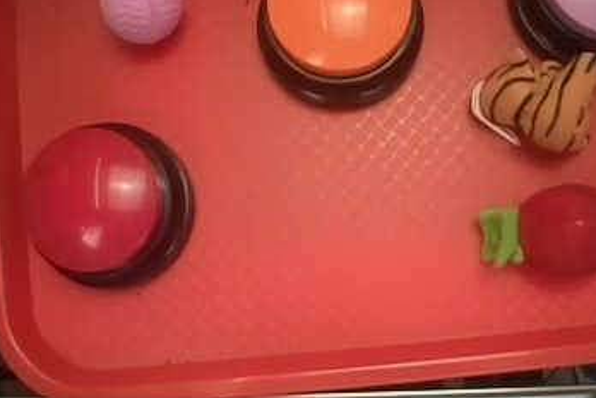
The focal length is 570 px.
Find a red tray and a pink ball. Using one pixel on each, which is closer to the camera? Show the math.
Red tray: pixel (363, 309), depth ≈ 30.2 cm
Pink ball: pixel (143, 0), depth ≈ 27.2 cm
Comparison: 27.2 < 30.2
Answer: pink ball
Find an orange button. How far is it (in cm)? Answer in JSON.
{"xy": [341, 14], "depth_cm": 27.0}
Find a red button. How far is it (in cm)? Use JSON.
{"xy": [100, 199], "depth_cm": 26.6}
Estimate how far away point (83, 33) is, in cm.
30.3
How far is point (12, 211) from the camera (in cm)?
29.6
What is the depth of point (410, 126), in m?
0.30
